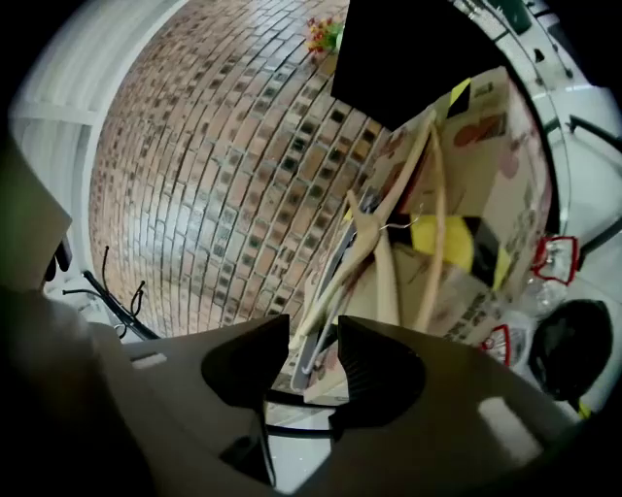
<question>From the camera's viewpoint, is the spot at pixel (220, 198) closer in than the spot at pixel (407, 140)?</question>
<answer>Nope.</answer>
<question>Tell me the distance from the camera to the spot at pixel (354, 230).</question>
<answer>0.344 meters.</answer>
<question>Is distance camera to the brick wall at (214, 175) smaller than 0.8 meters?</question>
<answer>Yep.</answer>
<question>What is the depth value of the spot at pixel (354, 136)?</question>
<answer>0.404 meters.</answer>
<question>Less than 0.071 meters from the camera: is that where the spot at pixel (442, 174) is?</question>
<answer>Nope.</answer>
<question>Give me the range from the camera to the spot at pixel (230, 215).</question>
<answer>0.459 meters.</answer>
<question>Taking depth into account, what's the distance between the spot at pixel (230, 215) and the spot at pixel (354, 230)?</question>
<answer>0.405 meters.</answer>
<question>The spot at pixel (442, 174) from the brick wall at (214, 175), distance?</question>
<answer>0.596 meters.</answer>
